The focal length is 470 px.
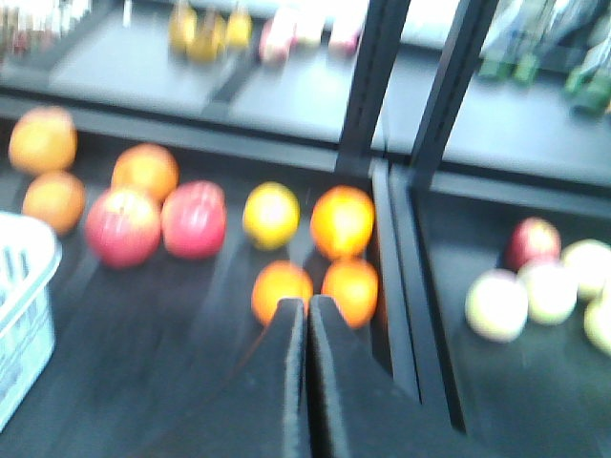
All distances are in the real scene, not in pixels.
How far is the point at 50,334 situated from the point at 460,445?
0.53m

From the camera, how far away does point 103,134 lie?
796 millimetres

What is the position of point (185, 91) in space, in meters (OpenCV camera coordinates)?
(-0.277, -0.281, 1.097)

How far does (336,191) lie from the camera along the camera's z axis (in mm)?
821

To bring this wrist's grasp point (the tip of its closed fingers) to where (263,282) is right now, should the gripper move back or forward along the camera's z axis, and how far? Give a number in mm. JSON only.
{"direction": "forward", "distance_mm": 459}

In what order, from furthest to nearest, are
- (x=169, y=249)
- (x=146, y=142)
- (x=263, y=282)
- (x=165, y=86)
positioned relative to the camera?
1. (x=165, y=86)
2. (x=146, y=142)
3. (x=169, y=249)
4. (x=263, y=282)

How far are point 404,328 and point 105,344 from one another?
0.34m

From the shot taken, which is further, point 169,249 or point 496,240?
point 496,240

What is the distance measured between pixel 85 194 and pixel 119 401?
1.256ft

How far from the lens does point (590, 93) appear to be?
1328 millimetres

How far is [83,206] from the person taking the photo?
2.240ft

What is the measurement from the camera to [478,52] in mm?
696

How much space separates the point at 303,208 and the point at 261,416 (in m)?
0.75

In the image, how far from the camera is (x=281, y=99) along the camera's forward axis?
1.14m

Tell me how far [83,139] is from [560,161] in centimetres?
99.9

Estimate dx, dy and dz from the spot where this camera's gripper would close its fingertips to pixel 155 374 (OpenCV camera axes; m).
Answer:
(-0.166, 0.149, 0.405)

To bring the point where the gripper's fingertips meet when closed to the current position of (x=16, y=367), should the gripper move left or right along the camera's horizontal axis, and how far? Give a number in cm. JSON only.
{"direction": "left", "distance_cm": 27.0}

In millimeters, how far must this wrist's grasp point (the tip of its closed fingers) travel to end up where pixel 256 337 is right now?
484

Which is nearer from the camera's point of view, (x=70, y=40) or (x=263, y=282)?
(x=263, y=282)

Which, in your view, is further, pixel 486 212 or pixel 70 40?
pixel 70 40

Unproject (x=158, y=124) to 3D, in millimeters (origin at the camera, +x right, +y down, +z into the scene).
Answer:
(-277, -167, 899)

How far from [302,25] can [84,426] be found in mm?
1201

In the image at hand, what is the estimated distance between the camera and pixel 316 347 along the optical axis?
94 millimetres

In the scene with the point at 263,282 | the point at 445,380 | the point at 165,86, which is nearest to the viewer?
the point at 445,380

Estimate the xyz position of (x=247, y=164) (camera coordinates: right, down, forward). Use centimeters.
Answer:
(-9.9, -8.3, 81.3)

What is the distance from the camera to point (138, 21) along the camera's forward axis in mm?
1404

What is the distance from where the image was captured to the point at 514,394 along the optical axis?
0.57 metres
